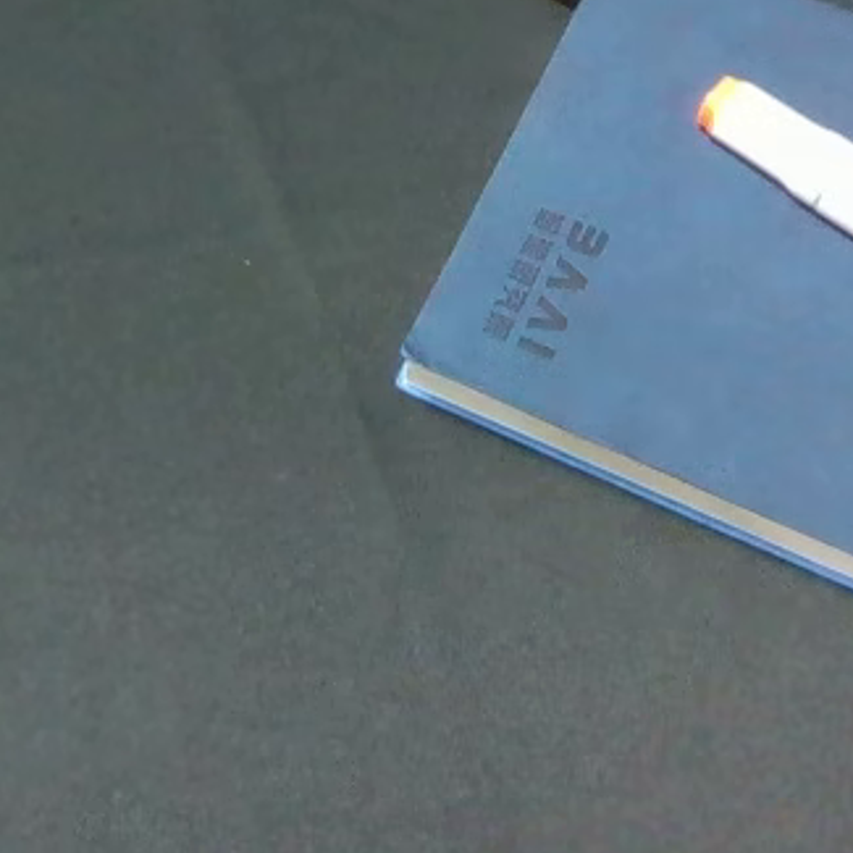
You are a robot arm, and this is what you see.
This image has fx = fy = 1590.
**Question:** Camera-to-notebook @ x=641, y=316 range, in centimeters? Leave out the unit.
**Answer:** 38

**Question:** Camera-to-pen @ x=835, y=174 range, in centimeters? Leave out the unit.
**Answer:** 39

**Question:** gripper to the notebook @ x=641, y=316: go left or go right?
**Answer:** right

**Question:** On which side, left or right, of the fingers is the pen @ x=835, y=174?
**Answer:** right

